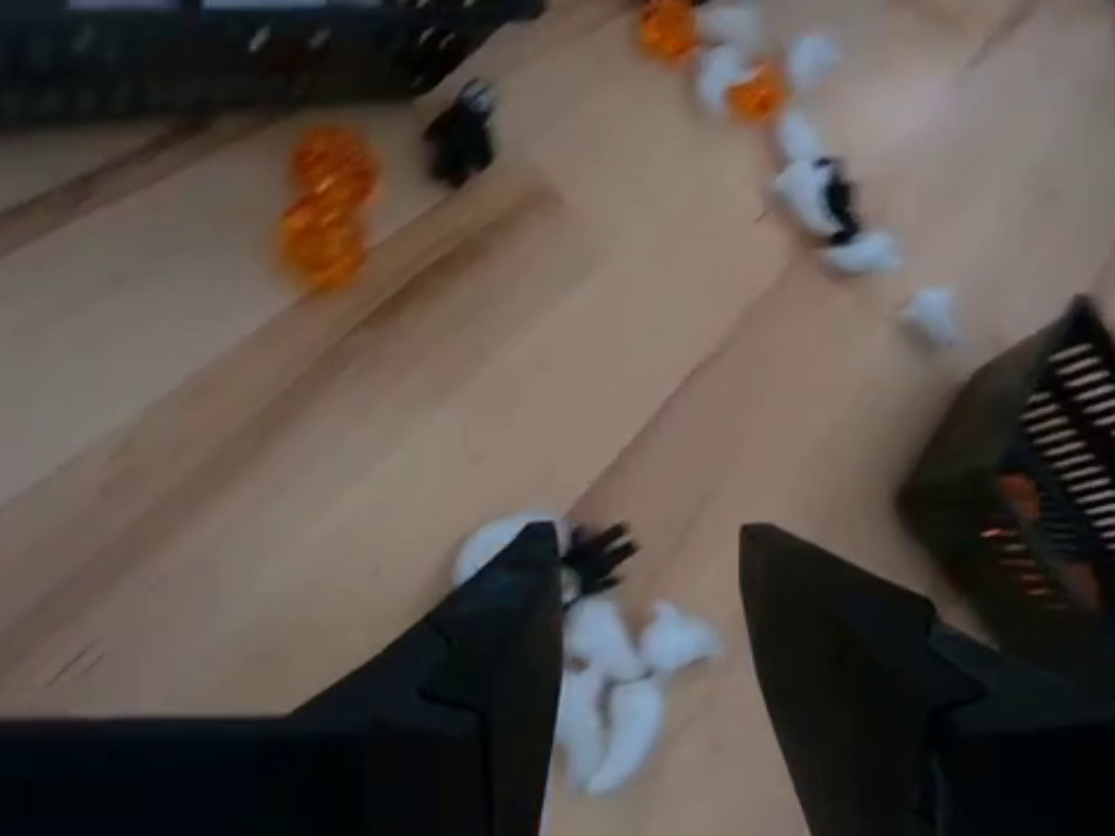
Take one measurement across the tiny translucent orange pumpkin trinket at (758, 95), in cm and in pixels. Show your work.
Physical span: about 2.5 cm
Edge pixels: (735, 116), (781, 77)
Span in pixels = sqrt((781 - 735)^2 + (116 - 77)^2) = 60 px
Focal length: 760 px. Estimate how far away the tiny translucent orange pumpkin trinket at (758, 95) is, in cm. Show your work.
Distance = focal length * physical span / span in pixels = 760 * 2.5 / 60 = 31.7 cm
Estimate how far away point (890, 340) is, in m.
0.311
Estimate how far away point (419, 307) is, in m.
0.213
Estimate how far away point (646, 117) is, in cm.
27.3
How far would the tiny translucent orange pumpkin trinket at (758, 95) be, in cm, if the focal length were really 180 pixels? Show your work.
Distance = focal length * physical span / span in pixels = 180 * 2.5 / 60 = 7.5 cm
